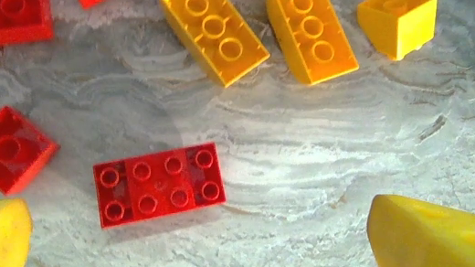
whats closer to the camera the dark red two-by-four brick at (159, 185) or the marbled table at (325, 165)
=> The dark red two-by-four brick is the nearer one.
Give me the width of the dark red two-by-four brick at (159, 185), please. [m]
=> It's about 0.031m across.
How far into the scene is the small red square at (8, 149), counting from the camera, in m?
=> Estimated at 0.176m.
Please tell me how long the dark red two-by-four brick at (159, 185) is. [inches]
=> Around 2.5in long.
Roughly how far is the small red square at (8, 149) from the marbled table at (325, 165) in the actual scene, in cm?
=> Roughly 17.5cm.
